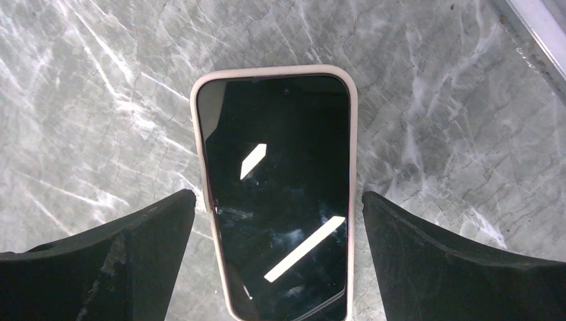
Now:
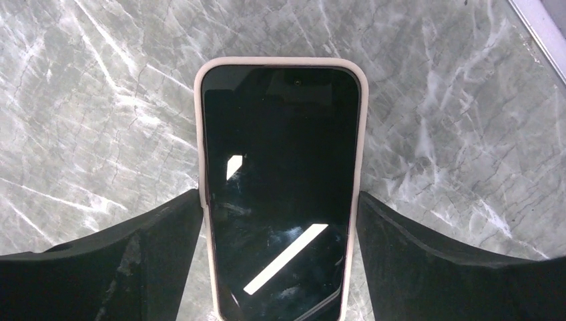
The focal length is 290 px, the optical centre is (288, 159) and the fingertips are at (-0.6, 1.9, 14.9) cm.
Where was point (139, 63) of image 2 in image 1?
[134, 71]
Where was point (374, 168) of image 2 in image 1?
[359, 174]
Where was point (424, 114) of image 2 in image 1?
[410, 121]
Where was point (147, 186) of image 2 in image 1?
[146, 184]
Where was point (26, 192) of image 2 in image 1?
[43, 186]
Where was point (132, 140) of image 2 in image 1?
[131, 142]
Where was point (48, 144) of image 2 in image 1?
[59, 144]
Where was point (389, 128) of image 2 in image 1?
[374, 135]
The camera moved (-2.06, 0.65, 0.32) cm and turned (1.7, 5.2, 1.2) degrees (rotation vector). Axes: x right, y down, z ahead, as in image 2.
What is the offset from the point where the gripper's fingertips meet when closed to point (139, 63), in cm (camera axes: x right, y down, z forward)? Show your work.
Same point in image 1: (134, 71)
Lens distortion: small
With the camera's turn undone = (134, 71) rotated by (-1.7, -5.2, -1.2) degrees = (98, 79)
Parallax in x = 98 - 139 = -41 px
Pixels from centre = 98 - 288 = -190 px
Depth = (focal length × move right - pixels from centre × move ahead) / parallax = (290 × (-2.06) - (-190) × 0.32) / (-41) = (-597.4 - (-60.8)) / (-41) = -536.6 / (-41) = 13.1 cm
Right of the camera = (x - centre x) × depth / focal length = (139 - 288) × 13.1 / 290 = -6.7 cm
Down from the camera = (y - centre y) × depth / focal length = (63 - 159) × 13.1 / 290 = -4.3 cm
Offset = (right, down, depth) - fingertips = (-6.7, -4.3, 13.1) - (-0.6, 1.9, 14.9) = (-6.1, -6.2, -1.8) cm
Would closing now pinch that exact spot? no
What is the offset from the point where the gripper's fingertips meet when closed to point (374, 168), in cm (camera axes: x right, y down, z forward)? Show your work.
Same point in image 1: (359, 174)
Lens distortion: small
With the camera's turn undone = (359, 174) rotated by (-1.7, -5.2, -1.2) degrees = (332, 181)
Parallax in x = 332 - 374 = -42 px
Pixels from centre = 332 - 288 = 44 px
Depth = (focal length × move right - pixels from centre × move ahead) / parallax = (290 × (-2.06) - 44 × 0.32) / (-42) = (-597.4 - 14.08) / (-42) = -611.48 / (-42) = 14.6 cm
Right of the camera = (x - centre x) × depth / focal length = (374 - 288) × 14.6 / 290 = 4.3 cm
Down from the camera = (y - centre y) × depth / focal length = (168 - 159) × 14.6 / 290 = 0.5 cm
Offset = (right, down, depth) - fingertips = (4.3, 0.5, 14.6) - (-0.6, 1.9, 14.9) = (4.9, -1.4, -0.3) cm
Would closing now pinch that exact spot? maybe
